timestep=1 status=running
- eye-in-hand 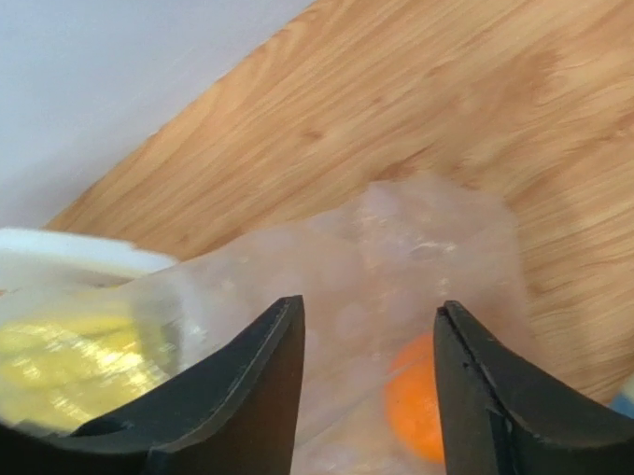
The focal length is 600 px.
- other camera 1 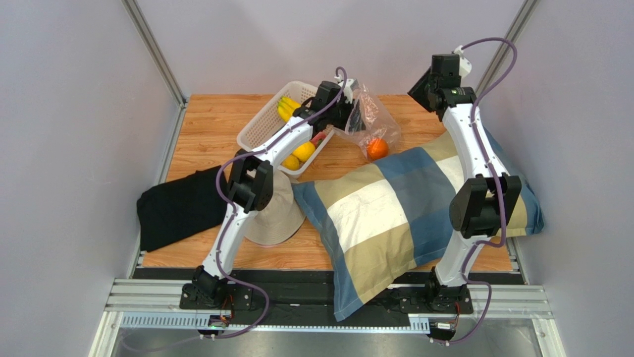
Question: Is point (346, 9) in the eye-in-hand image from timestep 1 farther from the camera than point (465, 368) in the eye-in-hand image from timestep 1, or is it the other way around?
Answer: point (346, 9) in the eye-in-hand image from timestep 1

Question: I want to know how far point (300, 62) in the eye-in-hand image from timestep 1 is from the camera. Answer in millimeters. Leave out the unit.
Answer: 456

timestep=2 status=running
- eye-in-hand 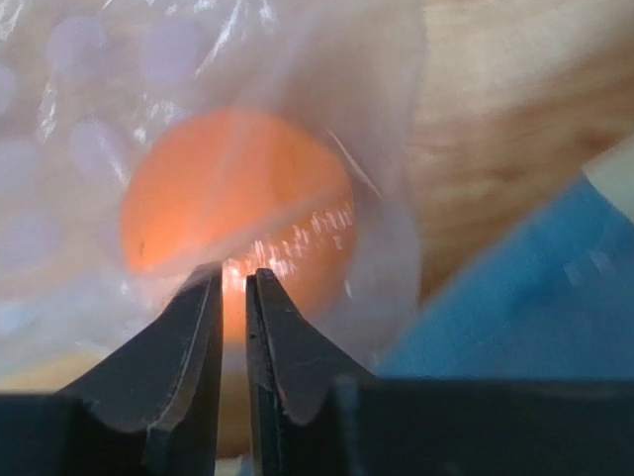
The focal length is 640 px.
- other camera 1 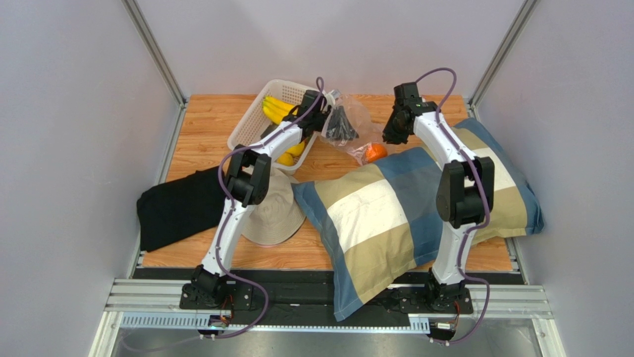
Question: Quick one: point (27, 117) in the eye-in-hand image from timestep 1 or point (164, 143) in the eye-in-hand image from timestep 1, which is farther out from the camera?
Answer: point (164, 143) in the eye-in-hand image from timestep 1

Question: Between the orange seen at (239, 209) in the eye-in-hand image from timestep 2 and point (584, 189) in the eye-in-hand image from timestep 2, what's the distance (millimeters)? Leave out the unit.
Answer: 98

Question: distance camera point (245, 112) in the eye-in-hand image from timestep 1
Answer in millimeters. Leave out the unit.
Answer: 482

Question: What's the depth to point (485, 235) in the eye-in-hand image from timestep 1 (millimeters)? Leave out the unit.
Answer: 373

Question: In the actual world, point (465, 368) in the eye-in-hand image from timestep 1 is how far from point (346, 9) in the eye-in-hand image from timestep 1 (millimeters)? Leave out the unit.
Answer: 384

